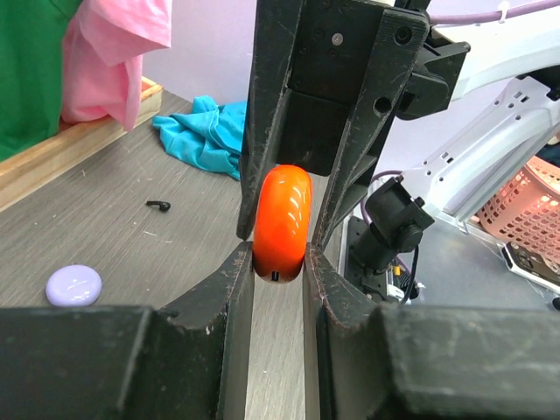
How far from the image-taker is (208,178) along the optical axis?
575mm

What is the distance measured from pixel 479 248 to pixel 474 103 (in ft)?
1.02

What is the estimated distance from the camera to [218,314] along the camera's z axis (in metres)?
0.07

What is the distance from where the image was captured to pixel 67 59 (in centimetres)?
38.6

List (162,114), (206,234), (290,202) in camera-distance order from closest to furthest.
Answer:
(290,202) < (206,234) < (162,114)

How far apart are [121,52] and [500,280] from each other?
0.76m

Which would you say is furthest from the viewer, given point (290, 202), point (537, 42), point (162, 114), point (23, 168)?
point (162, 114)

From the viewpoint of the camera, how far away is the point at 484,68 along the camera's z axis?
302mm

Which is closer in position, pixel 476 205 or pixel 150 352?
pixel 150 352

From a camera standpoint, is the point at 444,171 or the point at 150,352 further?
the point at 444,171

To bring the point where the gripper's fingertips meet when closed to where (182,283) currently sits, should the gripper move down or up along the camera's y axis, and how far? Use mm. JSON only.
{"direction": "down", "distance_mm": 69}

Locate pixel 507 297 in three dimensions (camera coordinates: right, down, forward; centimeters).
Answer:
(43.7, 16.7, 65.2)

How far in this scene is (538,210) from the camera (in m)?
0.75

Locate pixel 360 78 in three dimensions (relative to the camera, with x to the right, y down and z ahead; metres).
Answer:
(0.042, -0.070, 0.180)

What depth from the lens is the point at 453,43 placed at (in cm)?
28.0

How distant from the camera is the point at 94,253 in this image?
1.297 feet

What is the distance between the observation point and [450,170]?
0.44m

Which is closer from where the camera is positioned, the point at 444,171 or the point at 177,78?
the point at 444,171

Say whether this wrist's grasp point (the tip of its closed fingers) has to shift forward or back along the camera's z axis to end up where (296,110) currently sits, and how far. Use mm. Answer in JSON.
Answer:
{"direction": "forward", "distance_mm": 50}

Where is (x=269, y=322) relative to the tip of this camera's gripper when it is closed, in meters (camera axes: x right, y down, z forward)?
(-0.010, 0.119, 0.270)

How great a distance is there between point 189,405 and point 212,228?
0.45m

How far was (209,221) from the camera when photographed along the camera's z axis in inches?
19.80

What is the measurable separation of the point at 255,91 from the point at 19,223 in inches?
14.40

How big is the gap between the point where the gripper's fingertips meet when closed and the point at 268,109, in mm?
68

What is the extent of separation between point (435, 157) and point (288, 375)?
33.0 centimetres

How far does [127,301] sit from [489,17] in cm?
45.2

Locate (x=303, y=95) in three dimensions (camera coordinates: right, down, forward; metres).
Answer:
(0.013, -0.065, 0.193)
